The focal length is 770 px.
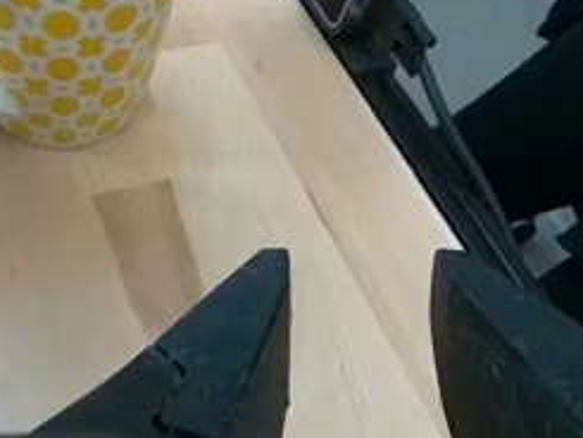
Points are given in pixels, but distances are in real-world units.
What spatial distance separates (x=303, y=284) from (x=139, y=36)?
0.352 ft

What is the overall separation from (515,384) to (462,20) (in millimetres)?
1848

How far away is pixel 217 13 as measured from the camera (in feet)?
1.21

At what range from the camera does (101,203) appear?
0.29 m

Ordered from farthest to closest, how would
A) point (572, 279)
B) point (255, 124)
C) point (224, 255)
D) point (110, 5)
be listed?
point (572, 279) → point (255, 124) → point (224, 255) → point (110, 5)

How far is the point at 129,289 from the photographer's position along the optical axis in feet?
0.90

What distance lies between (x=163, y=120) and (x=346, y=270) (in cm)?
9.9

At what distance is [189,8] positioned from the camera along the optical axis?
367 mm

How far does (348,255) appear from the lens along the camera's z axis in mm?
300

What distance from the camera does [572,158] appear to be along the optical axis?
0.78 metres

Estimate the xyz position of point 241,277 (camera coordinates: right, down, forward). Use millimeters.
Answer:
(-6, 7, 97)

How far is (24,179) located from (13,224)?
0.070ft

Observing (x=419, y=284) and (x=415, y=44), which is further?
(x=415, y=44)

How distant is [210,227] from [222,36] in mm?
109

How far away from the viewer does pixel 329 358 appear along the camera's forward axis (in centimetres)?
27.3

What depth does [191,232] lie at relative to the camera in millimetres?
292

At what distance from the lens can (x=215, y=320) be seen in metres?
0.08

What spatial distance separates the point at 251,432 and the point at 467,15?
6.176 ft

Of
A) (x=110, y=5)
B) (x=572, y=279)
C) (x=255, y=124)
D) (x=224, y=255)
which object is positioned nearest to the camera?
(x=110, y=5)

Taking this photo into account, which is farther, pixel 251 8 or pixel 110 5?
pixel 251 8

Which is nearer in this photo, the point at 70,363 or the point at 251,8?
the point at 70,363

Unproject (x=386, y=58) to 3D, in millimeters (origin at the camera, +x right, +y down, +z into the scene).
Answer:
(45, -76, 361)

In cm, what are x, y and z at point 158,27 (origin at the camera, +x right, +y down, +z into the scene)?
(-4.9, -7.0, 27.7)
